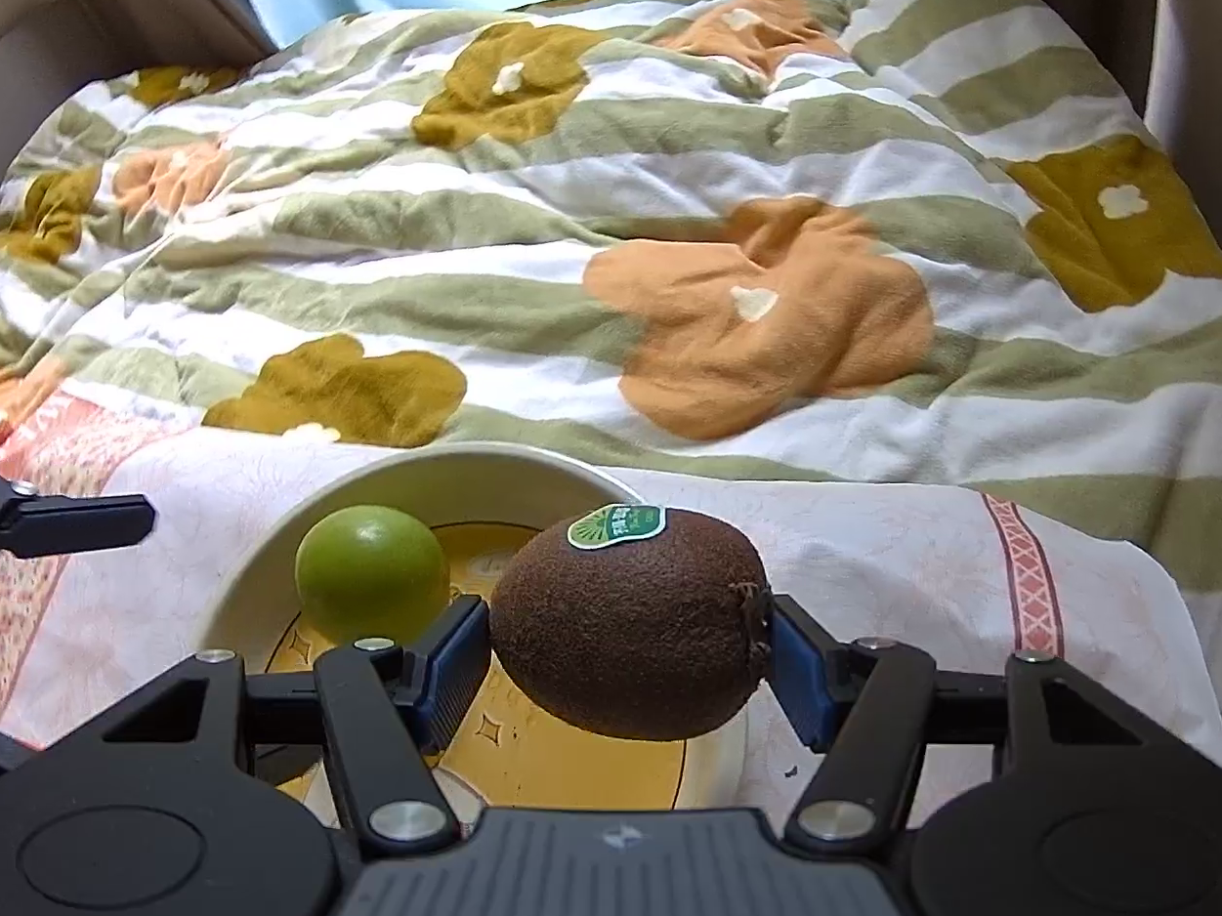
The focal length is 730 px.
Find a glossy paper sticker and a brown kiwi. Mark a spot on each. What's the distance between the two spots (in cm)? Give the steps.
Glossy paper sticker: at (616, 523), depth ≈ 13.4 cm
Brown kiwi: at (634, 624), depth ≈ 12.0 cm
Gap across the image ≈ 1.6 cm
Depth gap = 13.4 − 12.0 = 1.4 cm
Straight-line distance = √(gap across the image² + depth gap²) = √(1.6² + 1.4²) = 2.1 cm
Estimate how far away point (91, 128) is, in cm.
102.1
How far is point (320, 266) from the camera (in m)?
0.750
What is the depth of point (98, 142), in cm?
102.3
